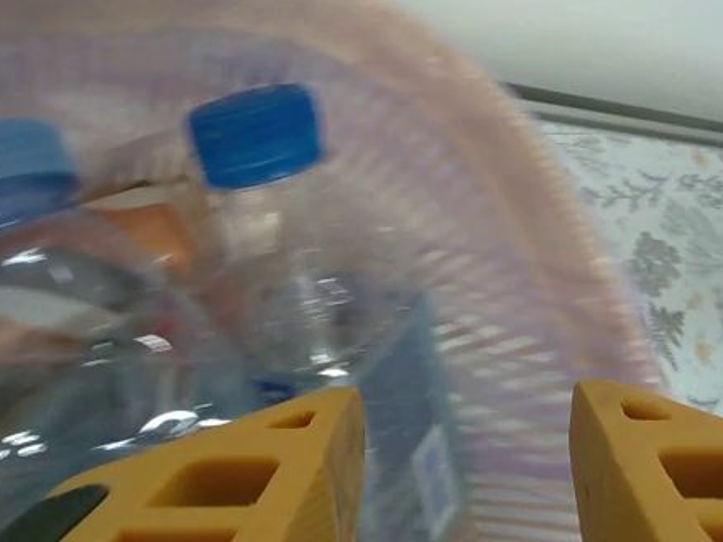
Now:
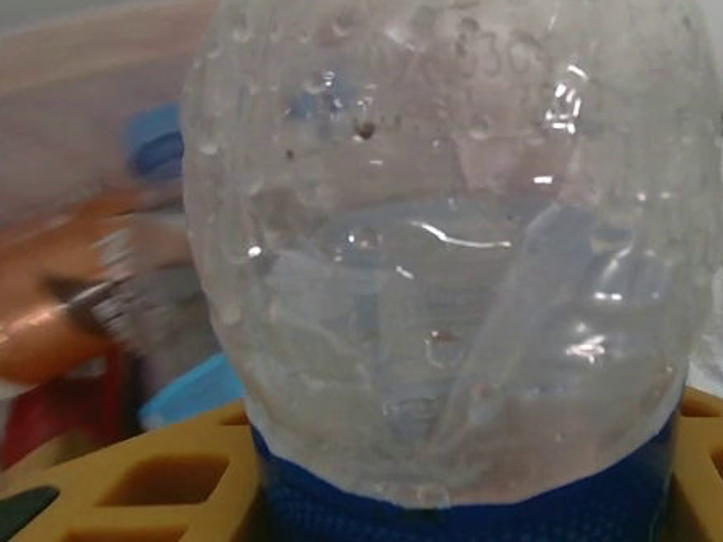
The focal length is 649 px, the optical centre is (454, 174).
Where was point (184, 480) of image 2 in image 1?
on the gripper
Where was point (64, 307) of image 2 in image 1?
out of view
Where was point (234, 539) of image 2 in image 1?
on the gripper
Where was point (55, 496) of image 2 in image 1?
on the gripper
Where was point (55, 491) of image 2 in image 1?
on the gripper
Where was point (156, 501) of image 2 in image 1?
on the gripper
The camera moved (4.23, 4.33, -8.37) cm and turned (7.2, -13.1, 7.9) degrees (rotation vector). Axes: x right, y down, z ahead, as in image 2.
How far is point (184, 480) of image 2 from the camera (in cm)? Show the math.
Match in image 1: it moves with the camera, so can't triangulate
Estimated depth ~ 7.2 cm
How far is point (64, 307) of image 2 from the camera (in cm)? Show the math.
Match in image 1: out of view, so can't triangulate
Estimated depth ~ 22.6 cm
